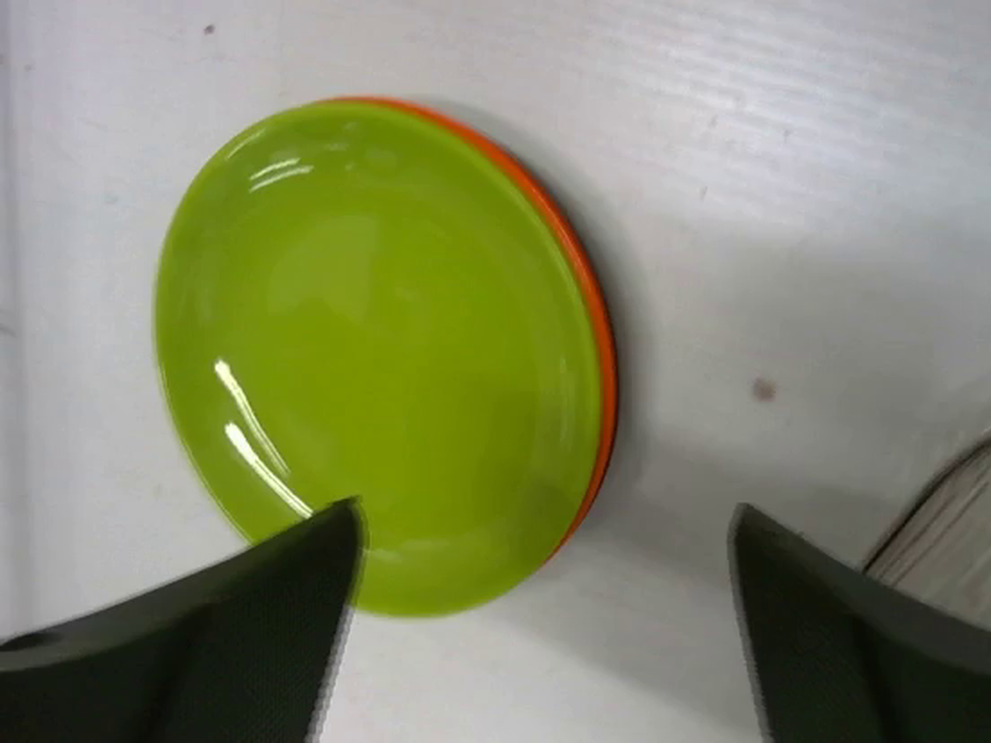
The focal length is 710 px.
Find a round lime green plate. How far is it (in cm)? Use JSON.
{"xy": [377, 336], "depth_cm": 21.5}
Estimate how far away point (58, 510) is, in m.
0.32
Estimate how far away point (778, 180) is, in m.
0.17
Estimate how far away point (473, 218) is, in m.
0.19
